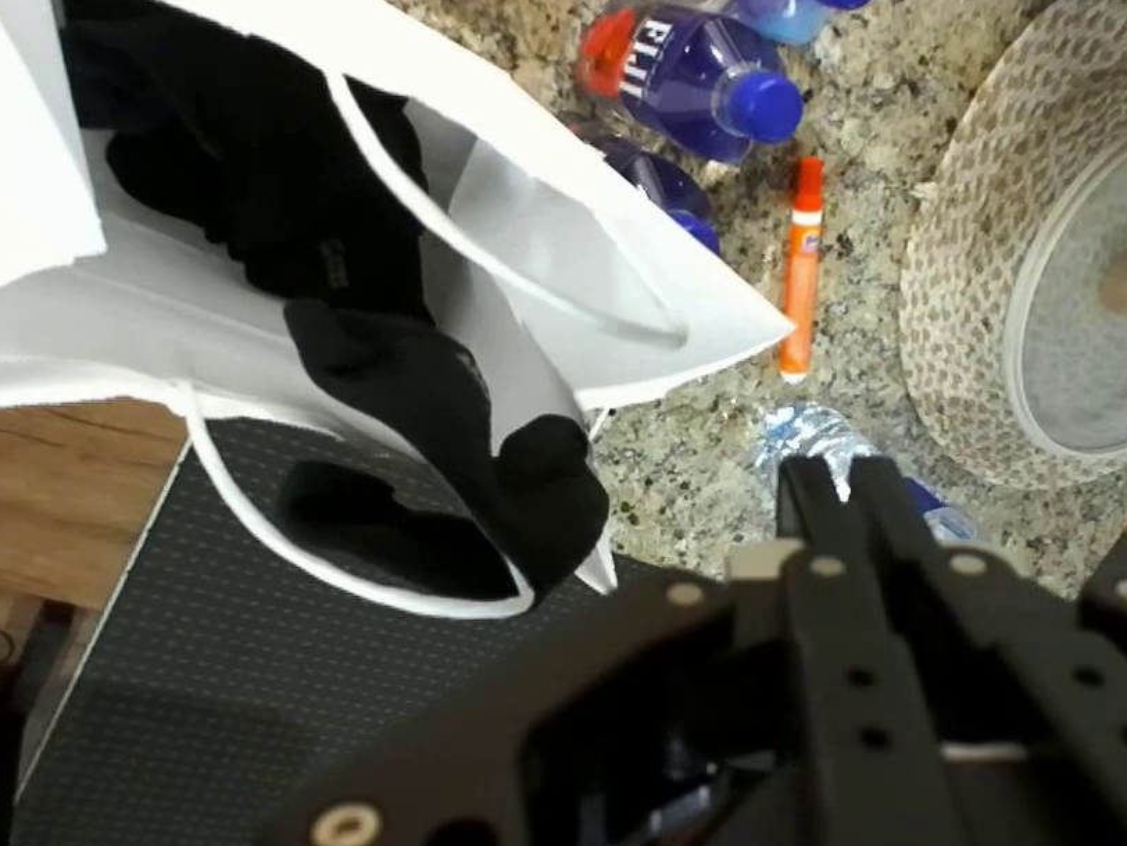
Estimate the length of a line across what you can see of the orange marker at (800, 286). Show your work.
Physical size ~ 12.9 cm
Edges: (792, 383), (811, 157)
Size in pixels = sqrt((811 - 792)**2 + (383 - 157)**2) = 227 px
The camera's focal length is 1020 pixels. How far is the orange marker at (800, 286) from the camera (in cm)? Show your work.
Depth = focal length * physical size / size in pixels = 1020 * 12.9 / 227 = 58.0 cm
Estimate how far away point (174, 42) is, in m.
0.435
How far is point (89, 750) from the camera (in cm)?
160.7
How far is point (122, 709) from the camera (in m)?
1.599
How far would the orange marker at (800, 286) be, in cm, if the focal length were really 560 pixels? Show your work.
Depth = focal length * physical size / size in pixels = 560 * 12.9 / 227 = 31.8 cm
